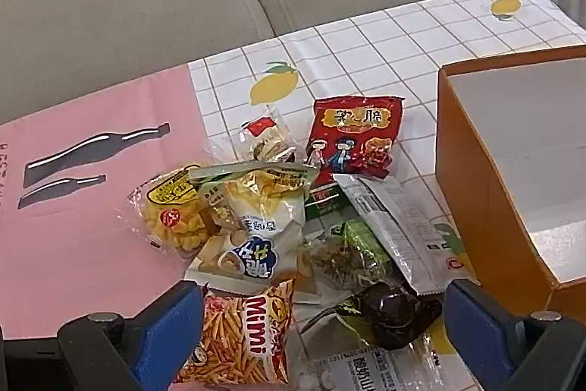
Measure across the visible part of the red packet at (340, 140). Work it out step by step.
Actual size ≈ 7.8 cm
Edges: (309, 140), (394, 142)
Size in the image = √((394 − 309)² + (142 − 140)²) = 85 px
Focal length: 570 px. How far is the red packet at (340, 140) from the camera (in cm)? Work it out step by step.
Depth = focal length × actual size ÷ size in the image = 570 × 7.8 ÷ 85 = 52.3 cm
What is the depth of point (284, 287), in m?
0.383
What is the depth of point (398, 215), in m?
0.438
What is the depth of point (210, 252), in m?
0.423
